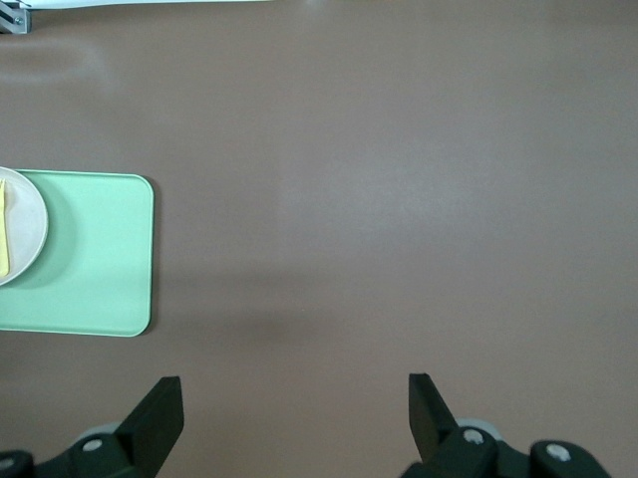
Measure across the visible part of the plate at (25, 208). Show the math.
True span ≈ 15.4 cm
Opposite edges: (23, 176), (23, 271)
Span in pixels = 271 − 176 = 95 px
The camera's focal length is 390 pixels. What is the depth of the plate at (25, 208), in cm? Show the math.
Distance from the camera = focal length × true span ÷ span in pixels = 390 × 15.4 ÷ 95 = 63.2 cm
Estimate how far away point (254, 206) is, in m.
0.626
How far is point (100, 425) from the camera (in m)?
0.649
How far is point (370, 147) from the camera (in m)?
0.616
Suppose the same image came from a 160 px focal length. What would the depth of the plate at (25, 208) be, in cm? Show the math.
Distance from the camera = focal length × true span ÷ span in pixels = 160 × 15.4 ÷ 95 = 25.9 cm
